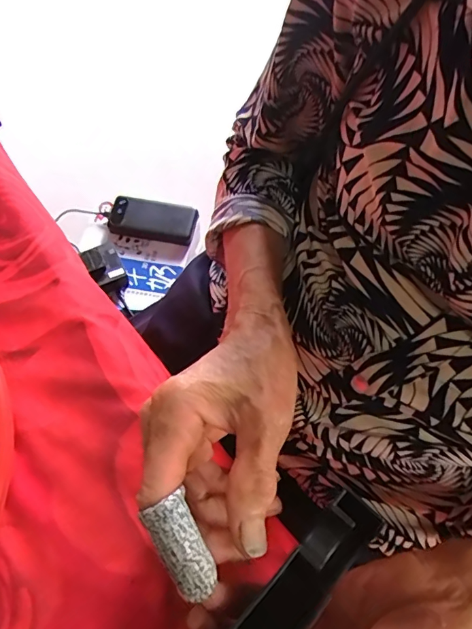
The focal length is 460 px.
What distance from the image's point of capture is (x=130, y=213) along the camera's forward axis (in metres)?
0.844

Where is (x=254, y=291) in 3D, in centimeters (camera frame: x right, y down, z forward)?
(1.1, -1.4, 28.2)

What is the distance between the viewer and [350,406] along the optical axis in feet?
0.995

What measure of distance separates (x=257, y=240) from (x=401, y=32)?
145 mm

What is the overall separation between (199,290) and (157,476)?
0.889 feet

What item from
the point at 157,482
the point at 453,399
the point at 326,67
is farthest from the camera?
the point at 326,67

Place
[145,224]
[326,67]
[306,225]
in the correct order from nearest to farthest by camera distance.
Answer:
[326,67]
[306,225]
[145,224]

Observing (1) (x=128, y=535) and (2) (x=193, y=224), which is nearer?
(1) (x=128, y=535)

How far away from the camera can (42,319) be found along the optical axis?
1.093 ft

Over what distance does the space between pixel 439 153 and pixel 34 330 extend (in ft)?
0.921

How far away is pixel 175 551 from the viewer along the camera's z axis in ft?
0.630

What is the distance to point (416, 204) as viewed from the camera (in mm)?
237

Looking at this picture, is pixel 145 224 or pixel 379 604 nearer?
pixel 379 604

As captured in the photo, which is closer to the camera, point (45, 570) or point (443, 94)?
point (443, 94)

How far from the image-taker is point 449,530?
0.339 metres

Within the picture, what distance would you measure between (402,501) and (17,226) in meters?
0.359

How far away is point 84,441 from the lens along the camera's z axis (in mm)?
302

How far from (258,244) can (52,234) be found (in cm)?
18.8

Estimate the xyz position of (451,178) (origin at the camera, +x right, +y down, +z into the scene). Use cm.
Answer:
(10.2, -6.4, 21.6)

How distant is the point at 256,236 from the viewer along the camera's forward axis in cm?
32.4

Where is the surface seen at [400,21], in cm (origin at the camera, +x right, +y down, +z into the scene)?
(7.8, -14.0, 21.8)

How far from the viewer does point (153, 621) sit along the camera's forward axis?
0.857 feet

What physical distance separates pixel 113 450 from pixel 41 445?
47mm
